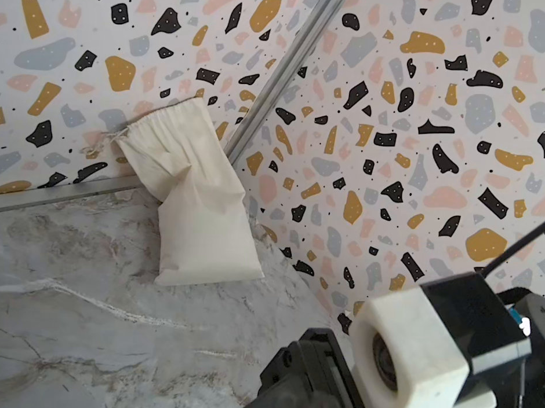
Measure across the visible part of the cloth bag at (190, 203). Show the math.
Physical span ≈ 27.1 cm
Edges: (162, 108), (213, 282)
Span in the image = √((213 − 162)² + (282 − 108)²) = 181 px
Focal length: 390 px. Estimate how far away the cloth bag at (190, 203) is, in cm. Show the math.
Distance from the camera = focal length × physical span ÷ span in the image = 390 × 27.1 ÷ 181 = 58.4 cm
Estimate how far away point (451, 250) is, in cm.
72.5
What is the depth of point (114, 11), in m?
0.456
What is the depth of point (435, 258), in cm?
74.1
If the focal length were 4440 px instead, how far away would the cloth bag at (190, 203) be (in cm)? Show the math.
Distance from the camera = focal length × physical span ÷ span in the image = 4440 × 27.1 ÷ 181 = 664.8 cm
